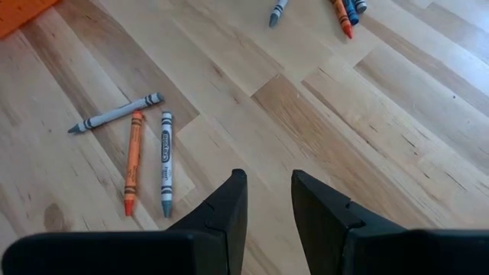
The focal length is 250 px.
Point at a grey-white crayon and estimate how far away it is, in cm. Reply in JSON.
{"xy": [153, 98], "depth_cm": 22.9}
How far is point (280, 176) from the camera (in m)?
0.206
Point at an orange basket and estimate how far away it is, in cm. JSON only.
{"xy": [19, 14], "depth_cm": 26.8}
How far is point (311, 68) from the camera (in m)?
0.235
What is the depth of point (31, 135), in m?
0.235
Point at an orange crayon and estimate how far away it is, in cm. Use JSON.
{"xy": [136, 122], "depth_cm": 22.4}
